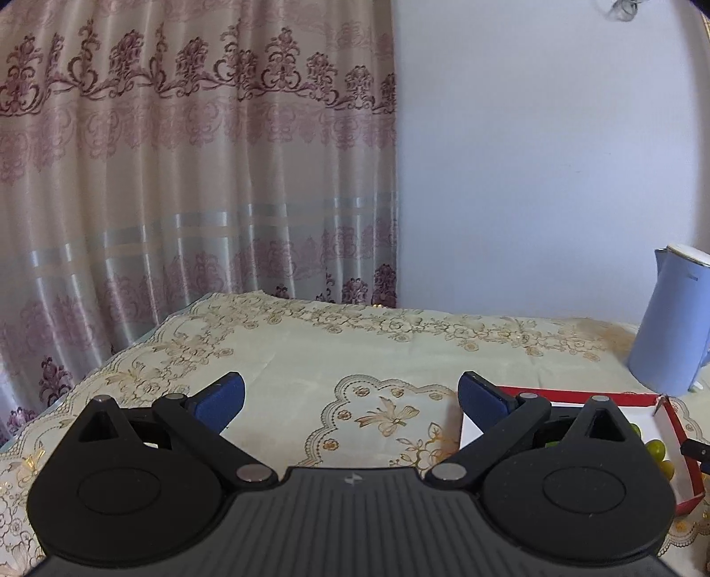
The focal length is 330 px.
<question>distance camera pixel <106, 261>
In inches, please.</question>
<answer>About 24.2 in.</answer>
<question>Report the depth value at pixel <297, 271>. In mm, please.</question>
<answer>About 1046 mm.</answer>
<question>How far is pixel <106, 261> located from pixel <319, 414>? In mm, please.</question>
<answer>About 616 mm.</answer>
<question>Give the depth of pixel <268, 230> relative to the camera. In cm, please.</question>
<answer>About 98.2 cm.</answer>
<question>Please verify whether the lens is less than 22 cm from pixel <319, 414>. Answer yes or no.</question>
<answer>No.</answer>
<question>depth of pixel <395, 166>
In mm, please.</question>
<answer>About 1275 mm.</answer>
